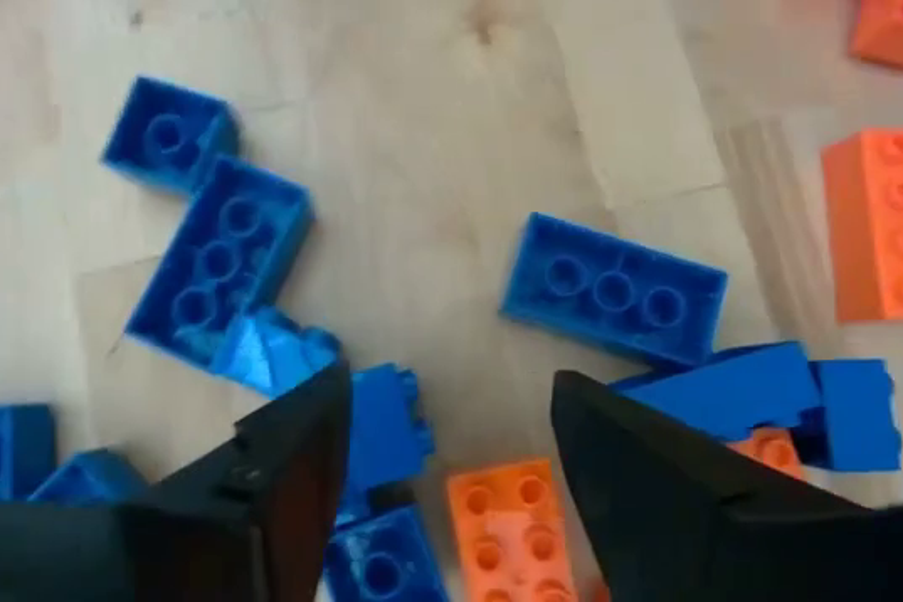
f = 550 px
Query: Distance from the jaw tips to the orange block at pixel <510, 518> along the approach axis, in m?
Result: Approx. 0.030 m
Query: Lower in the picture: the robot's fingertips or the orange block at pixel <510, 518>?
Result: The orange block at pixel <510, 518>
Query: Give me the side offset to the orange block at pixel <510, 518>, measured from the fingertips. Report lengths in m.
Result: Right 0.019 m
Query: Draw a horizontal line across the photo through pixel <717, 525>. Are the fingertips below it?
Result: No
